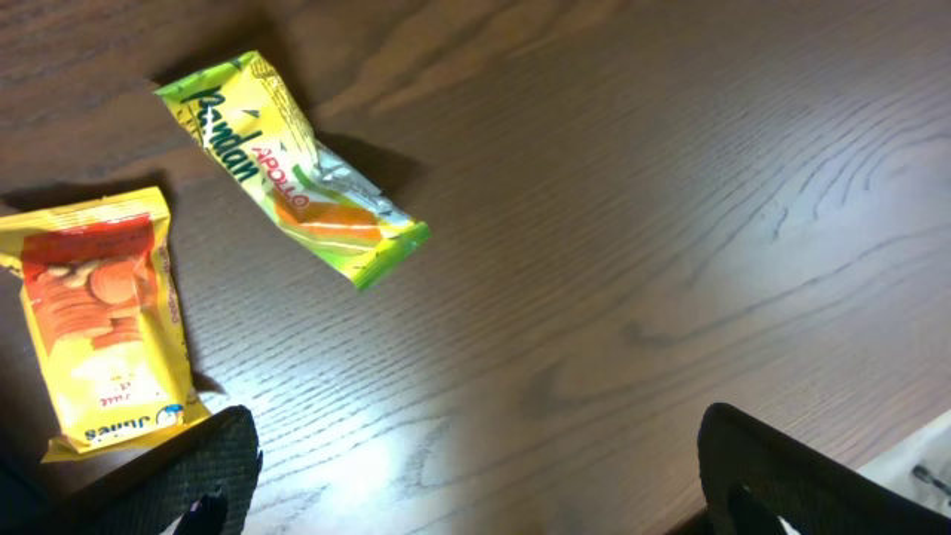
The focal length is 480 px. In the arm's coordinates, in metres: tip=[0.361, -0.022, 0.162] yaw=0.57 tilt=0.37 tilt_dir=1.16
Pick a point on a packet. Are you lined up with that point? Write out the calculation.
Packet: at (83, 250)
Spot straight below the gripper: (376, 267)
Error right in the picture ≈ -0.119 m
Error up in the picture ≈ 0.016 m
Picture right, in the arm's axes = (cos(yaw), sin(yaw)) = (cos(0.57), sin(0.57)) = (0.842, 0.540)
Picture up, in the arm's axes = (-sin(yaw), cos(yaw)) = (-0.540, 0.842)
Move = error right * picture right + error up * picture up = -0.119 * (0.842, 0.540) + 0.016 * (-0.540, 0.842) = (-0.109, -0.051) m
Goal = tip + move = (0.361, -0.022) + (-0.109, -0.051) = (0.252, -0.073) m
Length of the move = sqrt((-0.109)^2 + (-0.051)^2) = 0.120 m
Lined up (within 0.02 m)? 0.120 >= 0.02, so no
